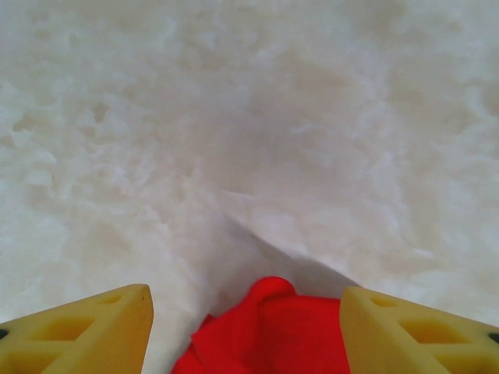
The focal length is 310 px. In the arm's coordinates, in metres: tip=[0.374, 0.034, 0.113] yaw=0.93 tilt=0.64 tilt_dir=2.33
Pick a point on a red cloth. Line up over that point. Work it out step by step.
Red cloth: pixel (279, 331)
Where the gripper would land: (226, 271)
Error right in the image ~ 0.029 m
Error up in the image ~ -0.032 m
Image right, in the arm's axes = (cos(yaw), sin(yaw)) = (cos(0.93), sin(0.93)) = (0.598, 0.802)
Image up, in the arm's axes = (-sin(yaw), cos(yaw)) = (-0.802, 0.598)
Move = error right * image right + error up * image up = 0.029 * (0.598, 0.802) + (-0.032) * (-0.802, 0.598) = (0.043, 0.004) m
New position = tip + move = (0.374, 0.034) + (0.043, 0.004) = (0.417, 0.038) m
Length of the move = sqrt(0.043**2 + 0.004**2) = 0.043 m
Lined up before the move (within 0.02 m)? 0.043 >= 0.02, so no
